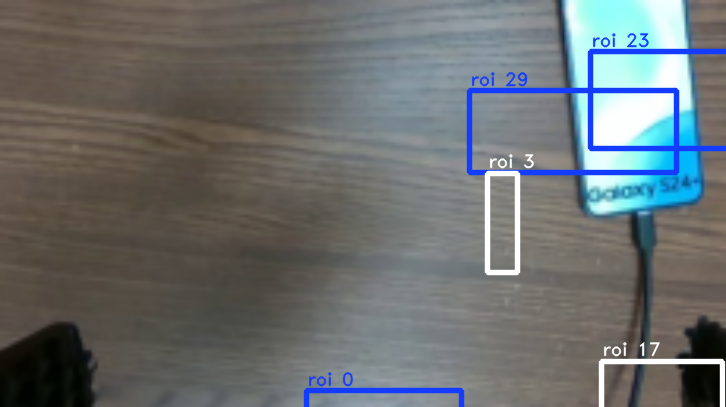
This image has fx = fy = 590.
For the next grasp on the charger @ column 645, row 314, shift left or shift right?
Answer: Right.
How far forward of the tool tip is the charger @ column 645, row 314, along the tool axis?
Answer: Approximately 21.2 cm.
